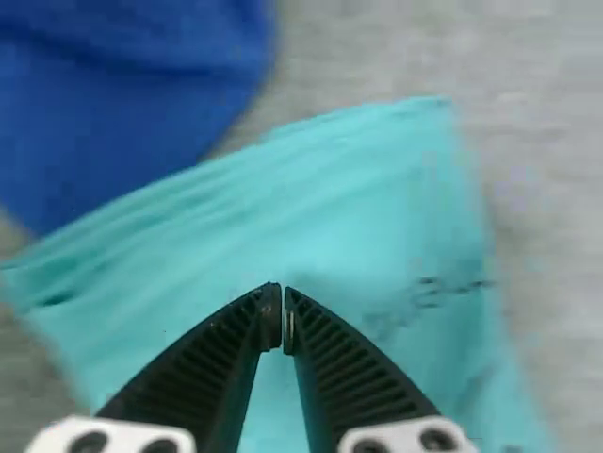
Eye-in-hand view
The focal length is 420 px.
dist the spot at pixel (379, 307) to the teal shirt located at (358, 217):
3.5 centimetres.
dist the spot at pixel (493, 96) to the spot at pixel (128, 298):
16.3 centimetres.
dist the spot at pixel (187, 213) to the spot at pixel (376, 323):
8.0 centimetres.
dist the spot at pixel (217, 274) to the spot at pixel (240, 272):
0.8 centimetres.
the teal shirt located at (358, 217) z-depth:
15.9 centimetres.
